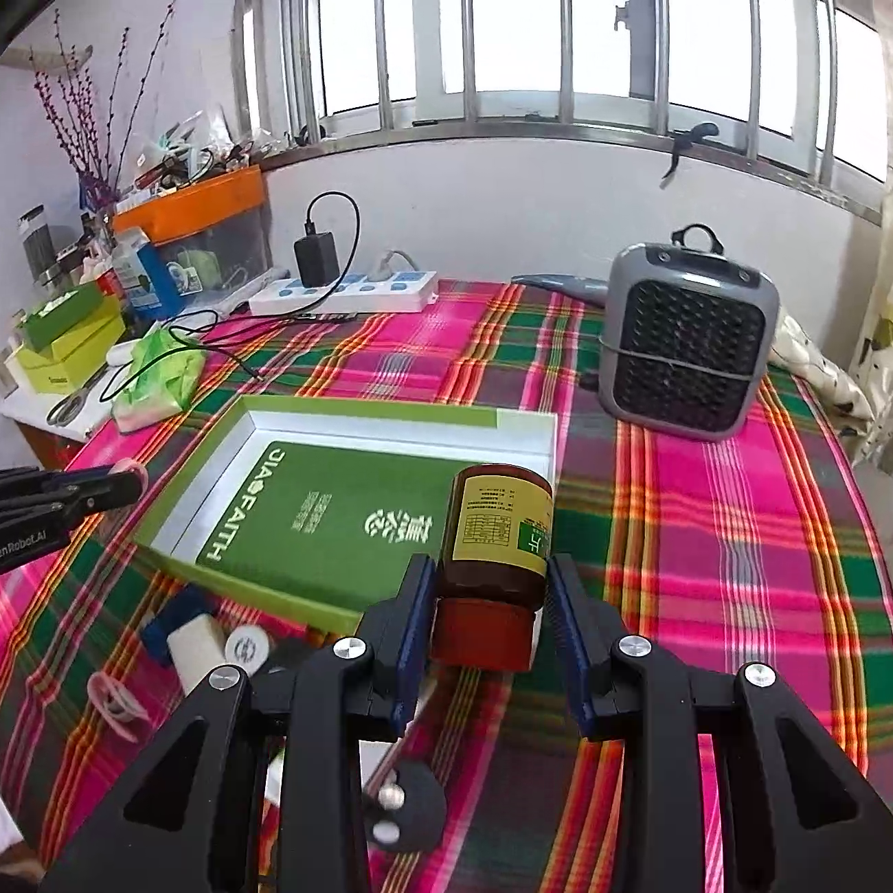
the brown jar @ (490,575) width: 3cm.
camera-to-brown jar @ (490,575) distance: 10cm.
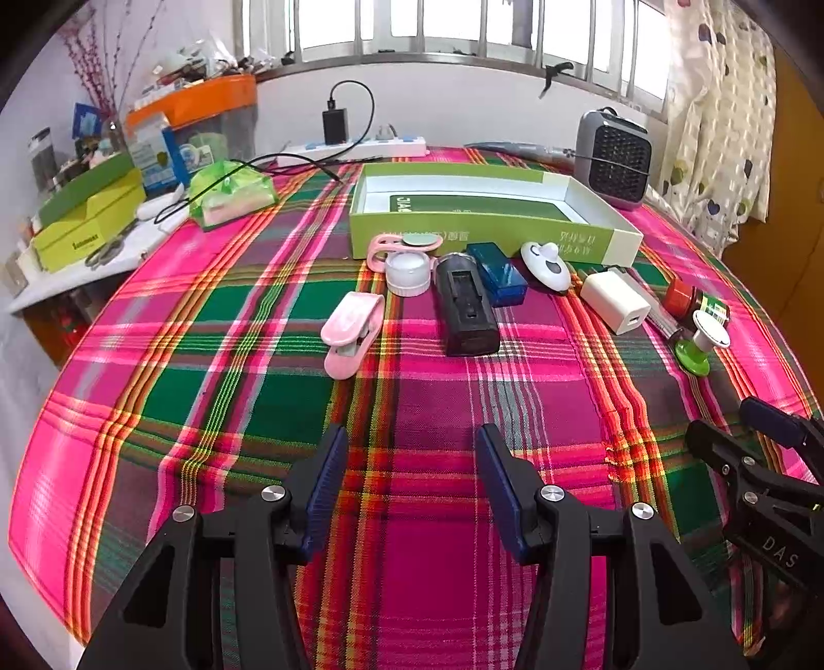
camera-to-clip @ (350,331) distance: 13cm.
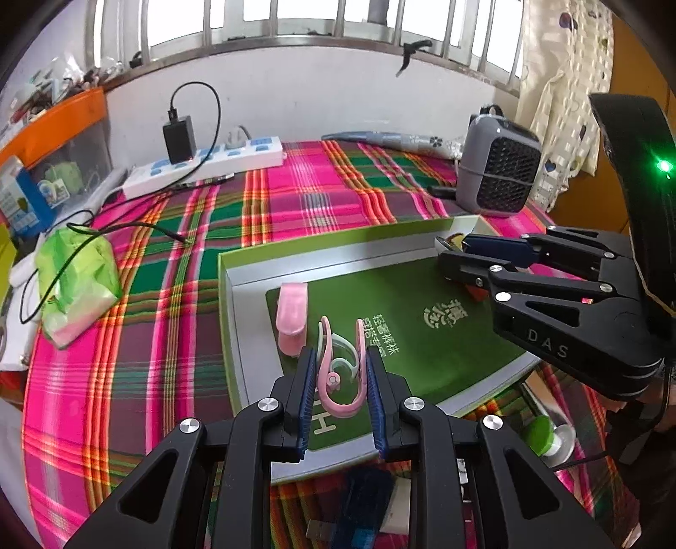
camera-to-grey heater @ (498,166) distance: 23cm.
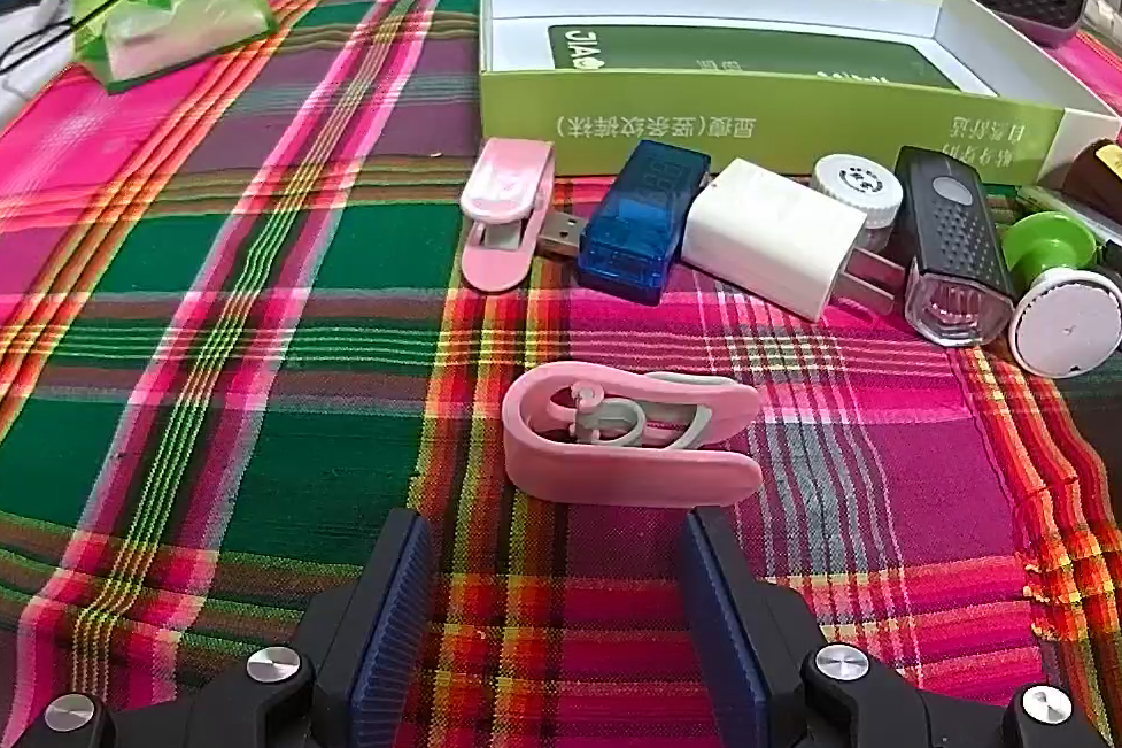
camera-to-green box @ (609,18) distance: 30cm.
